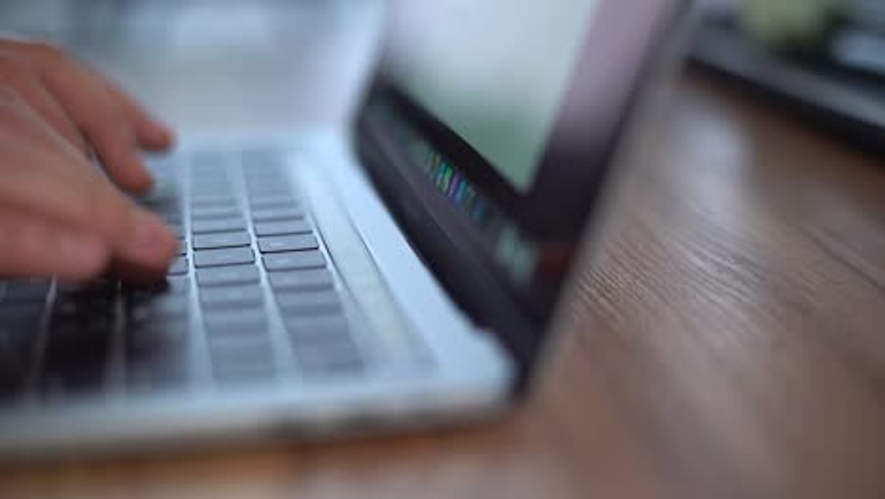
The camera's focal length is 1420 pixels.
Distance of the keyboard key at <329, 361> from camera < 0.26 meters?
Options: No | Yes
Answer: No
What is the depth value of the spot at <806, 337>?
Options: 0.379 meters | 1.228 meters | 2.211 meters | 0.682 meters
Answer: 0.379 meters
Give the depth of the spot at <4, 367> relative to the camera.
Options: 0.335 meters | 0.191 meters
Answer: 0.335 meters
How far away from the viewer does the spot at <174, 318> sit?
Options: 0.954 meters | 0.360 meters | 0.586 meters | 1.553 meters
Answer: 0.360 meters
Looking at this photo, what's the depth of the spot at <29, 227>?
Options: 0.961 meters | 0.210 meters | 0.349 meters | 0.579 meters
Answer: 0.349 meters
